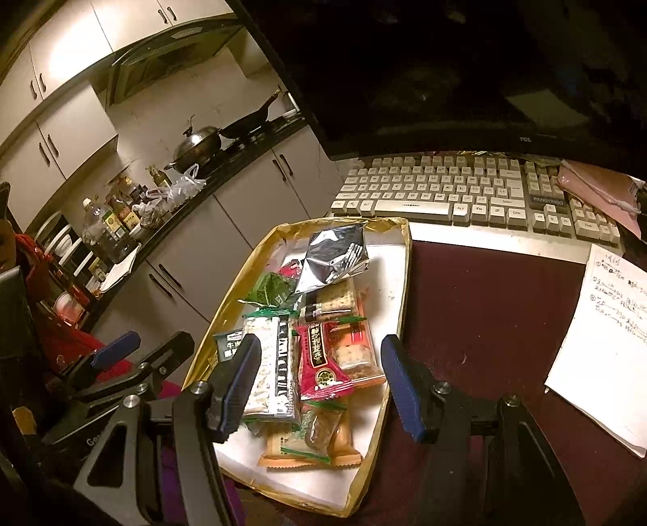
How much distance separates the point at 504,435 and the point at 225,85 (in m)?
1.868

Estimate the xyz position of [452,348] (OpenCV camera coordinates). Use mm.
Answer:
(109, 62, 181)

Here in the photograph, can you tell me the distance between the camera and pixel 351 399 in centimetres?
18.5

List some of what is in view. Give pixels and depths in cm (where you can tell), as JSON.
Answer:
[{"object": "keyboard", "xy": [465, 190], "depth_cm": 26.3}, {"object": "orange-trimmed cracker pack", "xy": [343, 446], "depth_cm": 14.7}, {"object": "red packet", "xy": [320, 360], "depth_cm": 15.5}, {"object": "handwritten note", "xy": [607, 324]}, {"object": "silver foil bag", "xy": [336, 259], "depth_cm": 21.2}]

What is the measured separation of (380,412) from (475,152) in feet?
1.178

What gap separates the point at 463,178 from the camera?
273mm

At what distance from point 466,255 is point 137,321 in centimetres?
100.5

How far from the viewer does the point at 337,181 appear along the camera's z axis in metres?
1.439

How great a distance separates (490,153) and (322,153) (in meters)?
1.176

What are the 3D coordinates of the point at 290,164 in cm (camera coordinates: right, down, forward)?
(-15.1, -55.0, 116.5)

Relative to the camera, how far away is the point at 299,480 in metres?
0.147

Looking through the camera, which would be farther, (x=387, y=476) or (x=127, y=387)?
(x=387, y=476)

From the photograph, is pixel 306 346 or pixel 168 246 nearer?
pixel 306 346

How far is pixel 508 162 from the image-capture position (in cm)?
24.8

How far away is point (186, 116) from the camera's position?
1.101m

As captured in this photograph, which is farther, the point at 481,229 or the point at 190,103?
the point at 190,103

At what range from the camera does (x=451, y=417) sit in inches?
2.36

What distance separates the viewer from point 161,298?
81.2 centimetres
